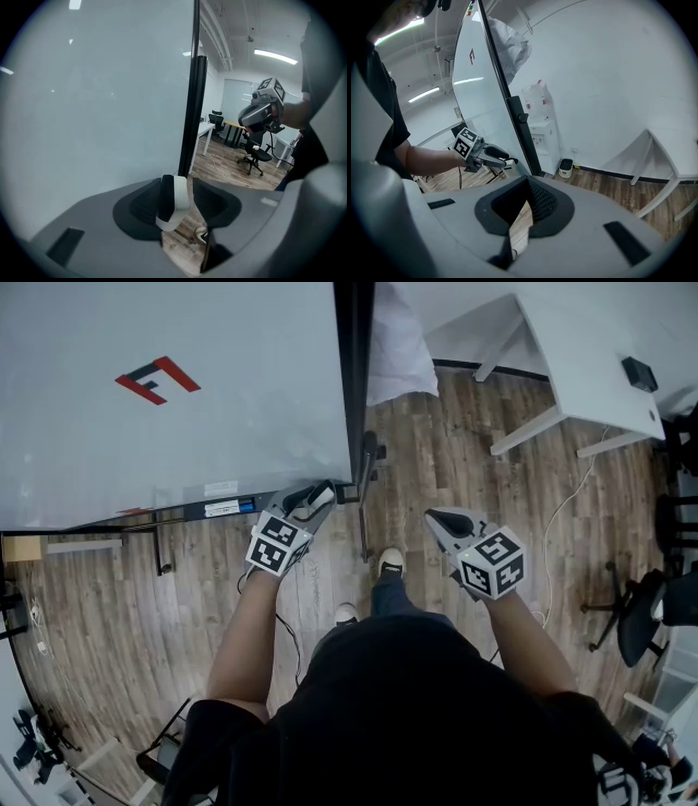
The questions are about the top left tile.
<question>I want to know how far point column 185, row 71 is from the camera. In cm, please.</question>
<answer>The depth is 10.3 cm.</answer>
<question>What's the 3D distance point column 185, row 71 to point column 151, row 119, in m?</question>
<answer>Close to 0.092 m.</answer>
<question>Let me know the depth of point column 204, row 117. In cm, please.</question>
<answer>Looks like 256.6 cm.</answer>
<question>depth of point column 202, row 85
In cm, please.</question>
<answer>Looks like 13.1 cm.</answer>
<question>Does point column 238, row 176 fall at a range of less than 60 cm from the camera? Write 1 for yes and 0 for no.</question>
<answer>0</answer>
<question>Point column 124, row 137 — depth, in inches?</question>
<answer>2.8 in.</answer>
